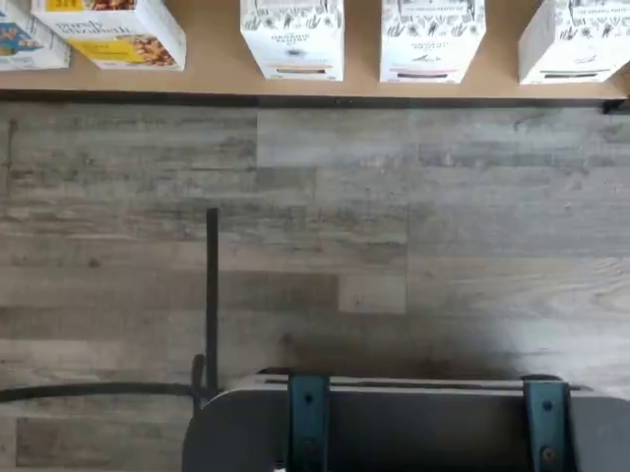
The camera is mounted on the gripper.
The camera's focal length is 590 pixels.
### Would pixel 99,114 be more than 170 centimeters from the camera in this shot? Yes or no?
No.

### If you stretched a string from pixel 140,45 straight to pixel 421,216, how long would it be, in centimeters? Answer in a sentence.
The distance of pixel 140,45 from pixel 421,216 is about 48.3 centimeters.

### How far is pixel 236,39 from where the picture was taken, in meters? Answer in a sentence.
The distance from the camera to pixel 236,39 is 0.909 meters.

